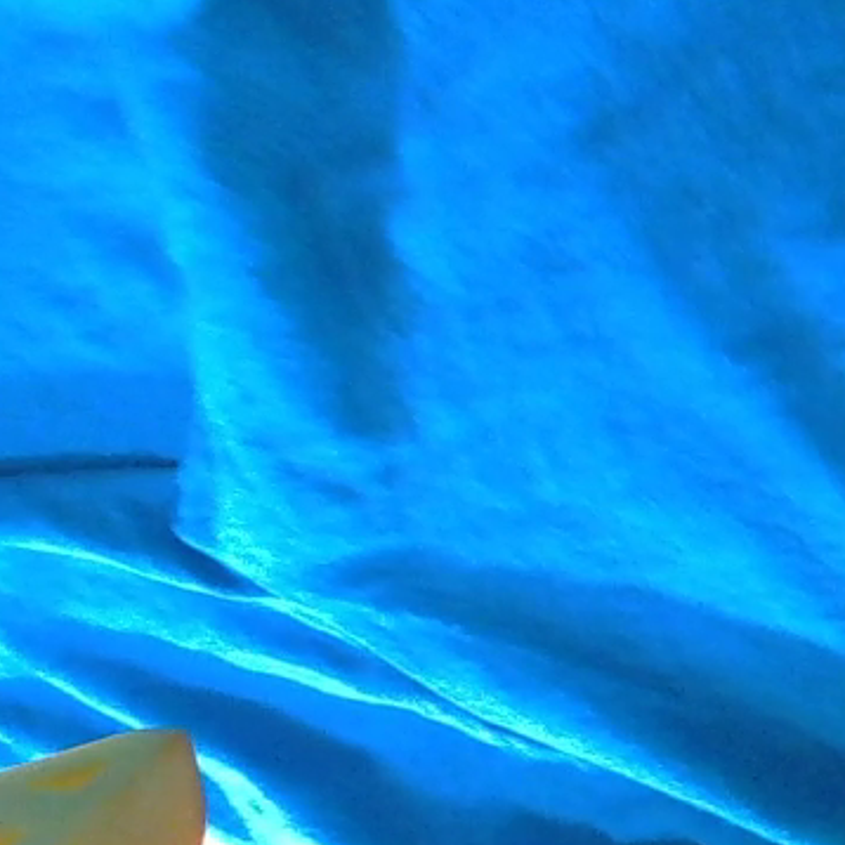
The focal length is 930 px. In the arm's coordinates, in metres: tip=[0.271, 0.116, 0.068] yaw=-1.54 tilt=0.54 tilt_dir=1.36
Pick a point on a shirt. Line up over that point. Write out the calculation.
Shirt: at (659, 279)
Going straight down, the gripper lands at: (724, 551)
Error right in the picture ≈ -0.011 m
Error up in the picture ≈ 0.040 m
Picture right, in the arm's axes = (cos(yaw), sin(yaw)) = (cos(-1.54), sin(-1.54)) = (0.031, -1.000)
Picture up, in the arm's axes = (-sin(yaw), cos(yaw)) = (1.000, 0.031)
Move = error right · picture right + error up · picture up = -0.011 · (0.031, -1.000) + 0.040 · (1.000, 0.031) = (0.040, 0.012) m
Goal = tip + move = (0.271, 0.116) + (0.040, 0.012) = (0.311, 0.128) m
Length of the move = √(0.040² + 0.012²) = 0.042 m
Lined up already (within 0.02 m)? 0.042 ≥ 0.02, so no
